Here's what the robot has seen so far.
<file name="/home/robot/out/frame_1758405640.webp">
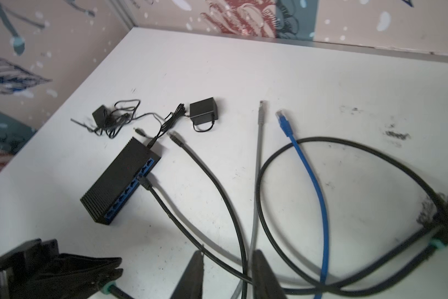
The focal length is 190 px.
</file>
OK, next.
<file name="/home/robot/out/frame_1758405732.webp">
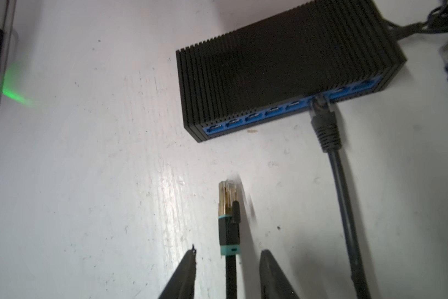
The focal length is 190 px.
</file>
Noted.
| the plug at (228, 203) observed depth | 121 mm |
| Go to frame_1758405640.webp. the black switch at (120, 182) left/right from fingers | 184 mm left |
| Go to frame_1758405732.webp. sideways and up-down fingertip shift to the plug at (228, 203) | 2 mm right, 5 mm up |
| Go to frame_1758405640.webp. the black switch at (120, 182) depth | 325 mm |
